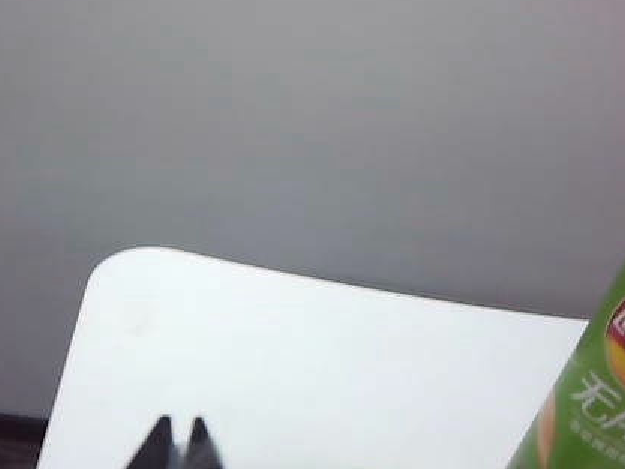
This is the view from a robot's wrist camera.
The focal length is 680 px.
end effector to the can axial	11 cm
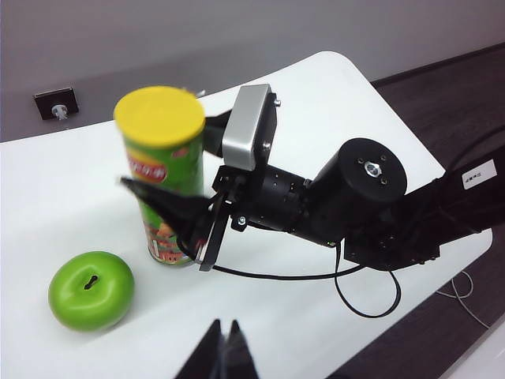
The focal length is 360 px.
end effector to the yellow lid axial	21 cm
